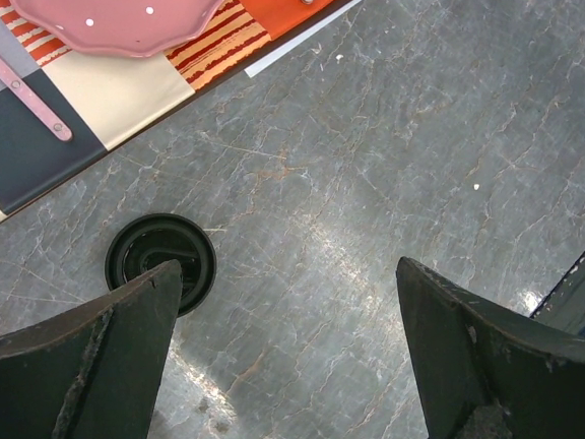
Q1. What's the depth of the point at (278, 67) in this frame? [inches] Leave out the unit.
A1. 15.3

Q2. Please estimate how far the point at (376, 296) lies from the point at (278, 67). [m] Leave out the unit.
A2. 0.246

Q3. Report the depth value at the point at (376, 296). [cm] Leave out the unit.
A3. 39.7

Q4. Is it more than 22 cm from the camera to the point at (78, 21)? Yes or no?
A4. yes

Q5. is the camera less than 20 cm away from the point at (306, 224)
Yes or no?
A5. no

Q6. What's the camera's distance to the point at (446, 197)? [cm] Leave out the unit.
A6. 42.6

